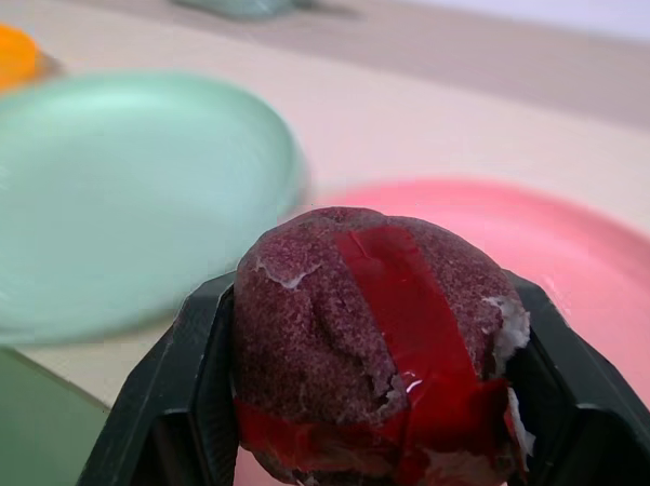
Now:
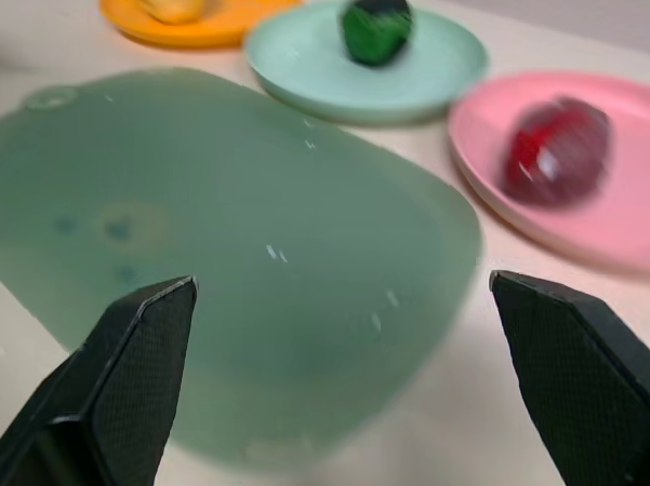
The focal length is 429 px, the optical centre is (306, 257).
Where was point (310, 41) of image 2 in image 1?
[59, 164]
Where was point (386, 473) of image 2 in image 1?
out of view
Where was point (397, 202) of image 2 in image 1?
out of view
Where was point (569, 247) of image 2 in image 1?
out of view
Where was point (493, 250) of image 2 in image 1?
out of view
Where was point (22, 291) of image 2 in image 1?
out of view
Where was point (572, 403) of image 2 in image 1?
on the gripper
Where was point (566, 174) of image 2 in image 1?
out of view
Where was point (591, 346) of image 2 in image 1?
on the gripper
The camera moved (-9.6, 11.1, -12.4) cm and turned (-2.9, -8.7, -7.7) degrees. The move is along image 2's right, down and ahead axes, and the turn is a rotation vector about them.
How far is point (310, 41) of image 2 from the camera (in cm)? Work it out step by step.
Match in image 1: (59, 164)
Lens distortion: small
Corrected for the turn = (59, 164) rotated by (2.9, 8.7, 7.7) degrees = (151, 122)
Shift in x = 151 - 310 = -159 px
Pixels from centre = 151 - 306 = -155 px
Depth = (focal length × move right - pixels from centre × move ahead) / shift = (429 × (-9.6) - (-155) × (-12.4)) / (-159) = (-4118.4 - 1922) / (-159) = -6040.4 / (-159) = 38.0 cm
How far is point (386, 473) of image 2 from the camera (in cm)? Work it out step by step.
Match in image 1: out of view, so can't triangulate
Depth by eye ≈ 15.2 cm
